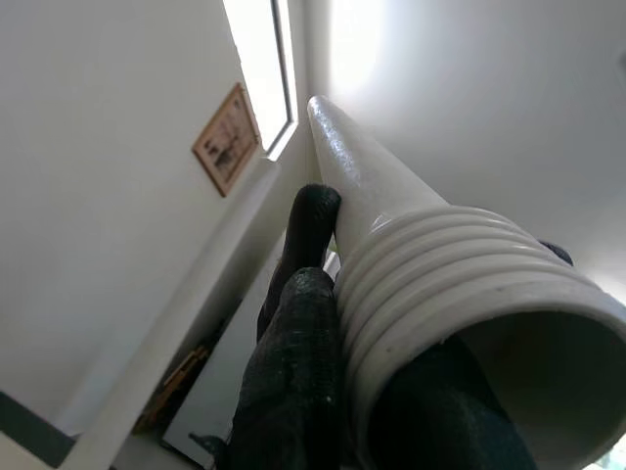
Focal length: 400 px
- The surface at (374, 246) to the surface at (552, 445), how far (centimetres)? Just the number.
= 5
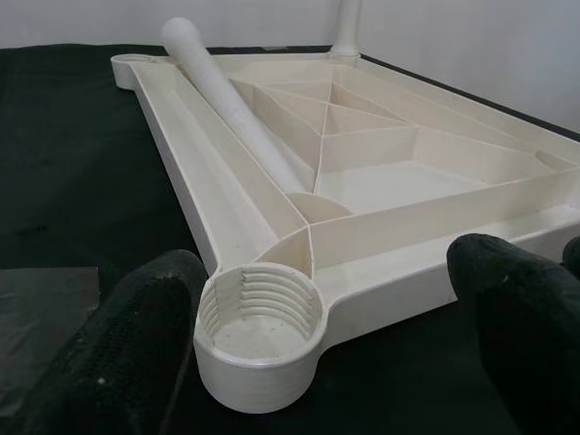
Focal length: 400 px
- The surface at (44, 349) to the surface at (576, 228), how far (centimetres)? Just the number.
= 26
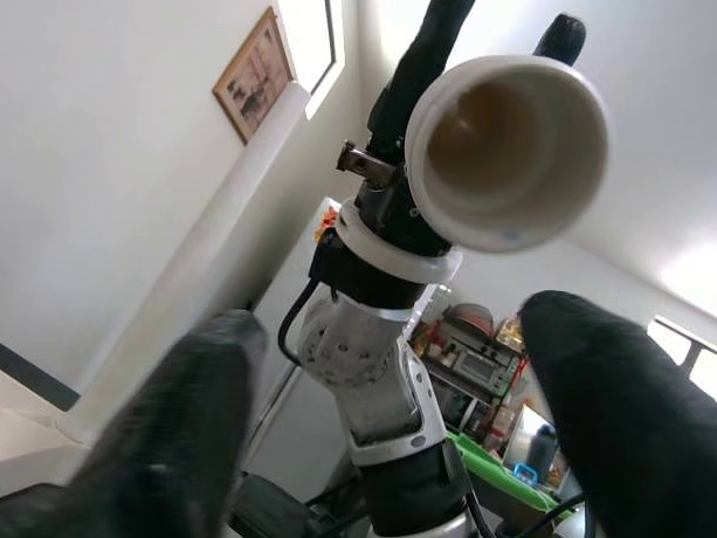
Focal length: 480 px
- The surface at (462, 474) to the surface at (379, 337), how far (centimetres)? Just the number.
= 10
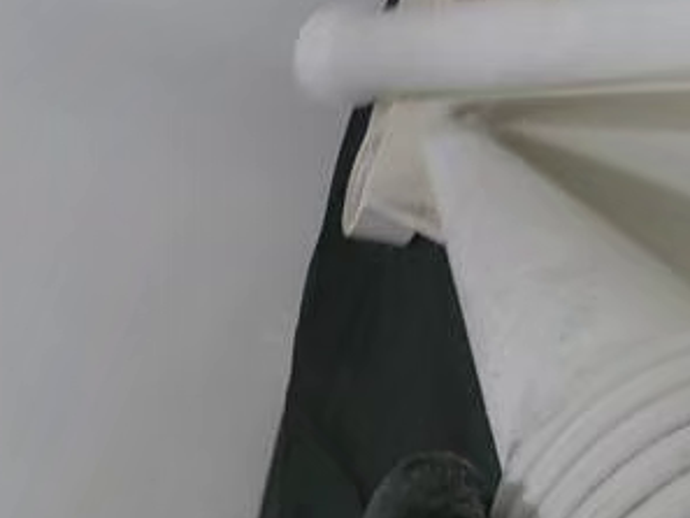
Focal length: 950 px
- The surface at (540, 468) to the surface at (614, 500), how far (centimetres)? Just the number.
= 1
